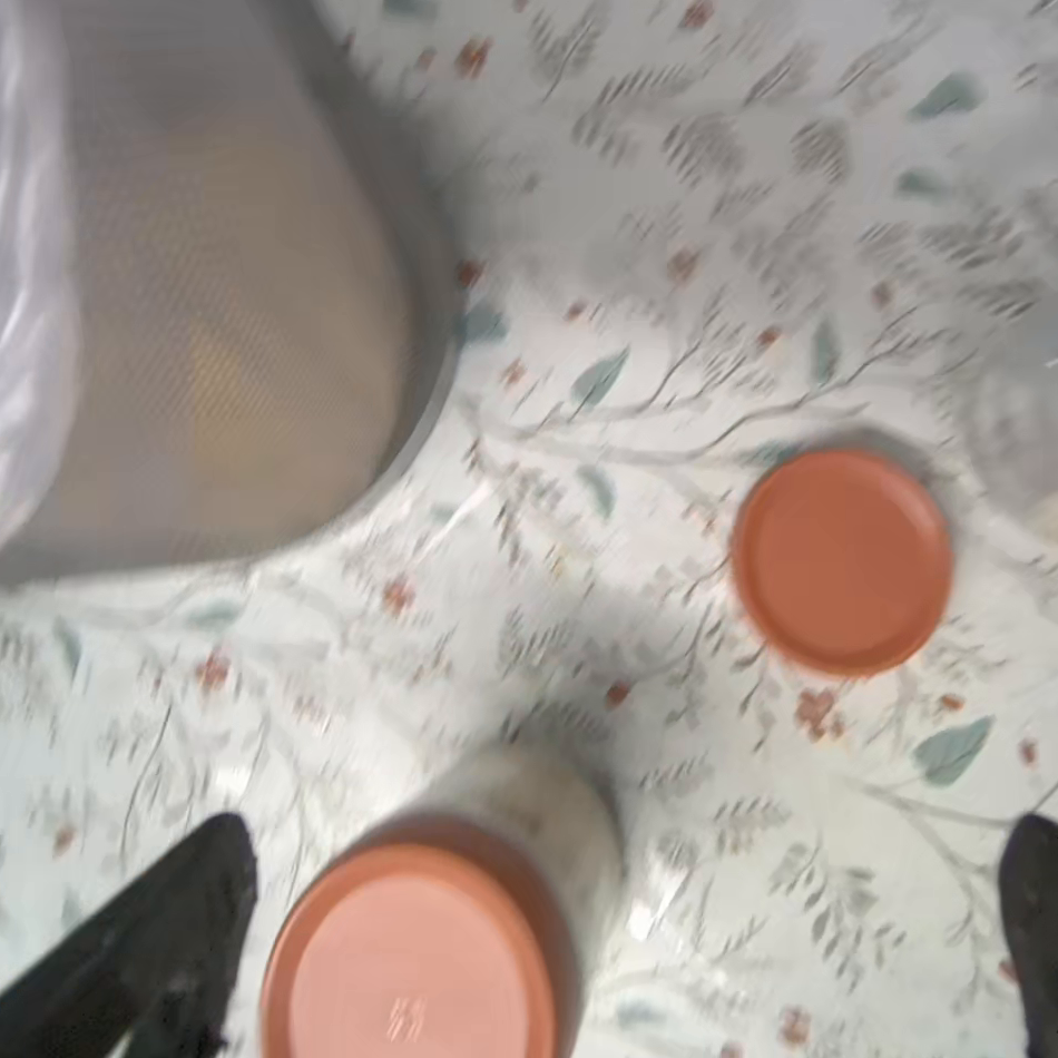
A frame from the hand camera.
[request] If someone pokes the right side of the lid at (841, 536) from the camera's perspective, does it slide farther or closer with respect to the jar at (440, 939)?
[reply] closer
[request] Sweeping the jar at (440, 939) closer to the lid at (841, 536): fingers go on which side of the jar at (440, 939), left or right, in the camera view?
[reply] left
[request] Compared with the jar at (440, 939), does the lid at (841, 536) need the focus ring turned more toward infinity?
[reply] yes
